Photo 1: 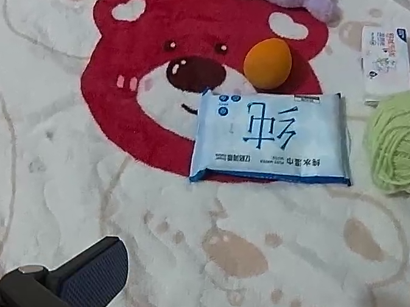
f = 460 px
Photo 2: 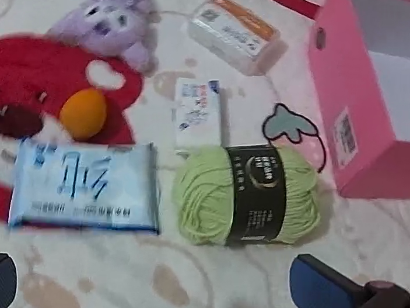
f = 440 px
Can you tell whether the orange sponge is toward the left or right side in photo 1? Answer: right
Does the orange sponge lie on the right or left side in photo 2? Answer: left
